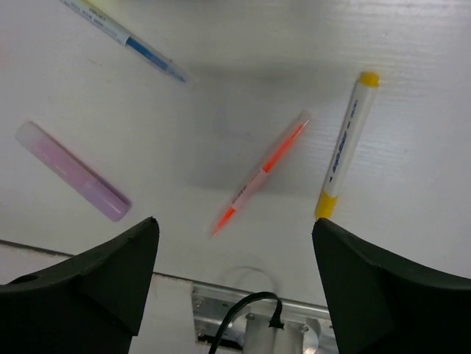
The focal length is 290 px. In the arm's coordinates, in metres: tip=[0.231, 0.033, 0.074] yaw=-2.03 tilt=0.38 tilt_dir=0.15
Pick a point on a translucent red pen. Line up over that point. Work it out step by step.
Translucent red pen: pixel (295, 129)
Spot straight below the gripper: (262, 147)
Offset right in the image ≈ 0.024 m
Offset up in the image ≈ 0.016 m
Image right, in the arm's axes = (cos(yaw), sin(yaw)) = (cos(-2.03), sin(-2.03)) = (-0.443, -0.896)
Image up, in the arm's axes = (-sin(yaw), cos(yaw)) = (0.896, -0.443)
Move = offset right × image right + offset up × image up = 0.024 × (-0.443, -0.896) + 0.016 × (0.896, -0.443) = (0.004, -0.029) m
New position = tip + move = (0.231, 0.033) + (0.004, -0.029) = (0.235, 0.004) m
Distance to move = √(0.004² + (-0.029)²) = 0.029 m
Lined up before moving (within 0.02 m)? 0.029 ≥ 0.02, so no
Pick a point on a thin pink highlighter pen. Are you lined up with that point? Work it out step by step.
Thin pink highlighter pen: pixel (34, 140)
Spot straight below the gripper: (262, 147)
Offset right in the image ≈ -0.211 m
Offset up in the image ≈ -0.011 m, after correcting for the viewing angle (in raw pixels, the point is above the landing spot)
Image right, in the arm's axes = (cos(yaw), sin(yaw)) = (cos(-2.03), sin(-2.03)) = (-0.443, -0.896)
Image up, in the arm's axes = (-sin(yaw), cos(yaw)) = (0.896, -0.443)
Move = offset right × image right + offset up × image up = -0.211 × (-0.443, -0.896) + (-0.011) × (0.896, -0.443) = (0.084, 0.194) m
New position = tip + move = (0.231, 0.033) + (0.084, 0.194) = (0.315, 0.227) m
Distance to move = √(0.084² + 0.194²) = 0.211 m
Lined up (within 0.02 m)? 0.211 ≥ 0.02, so no
